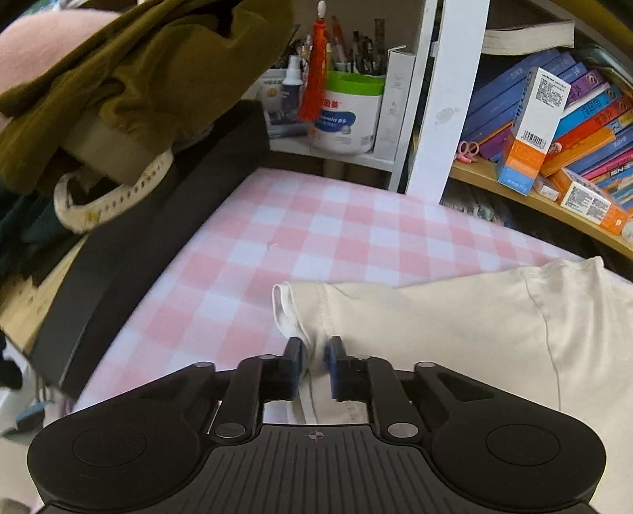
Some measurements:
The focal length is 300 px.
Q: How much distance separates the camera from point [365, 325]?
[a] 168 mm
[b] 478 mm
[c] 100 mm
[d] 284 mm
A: [a]
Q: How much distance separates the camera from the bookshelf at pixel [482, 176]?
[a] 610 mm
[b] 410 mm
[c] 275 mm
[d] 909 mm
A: [c]
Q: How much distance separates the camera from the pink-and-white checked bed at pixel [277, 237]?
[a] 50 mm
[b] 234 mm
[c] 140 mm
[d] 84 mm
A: [b]
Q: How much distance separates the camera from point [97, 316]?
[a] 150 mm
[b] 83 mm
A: [a]
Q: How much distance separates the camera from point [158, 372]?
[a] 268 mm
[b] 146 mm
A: [b]
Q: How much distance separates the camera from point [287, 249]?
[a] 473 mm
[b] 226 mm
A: [b]
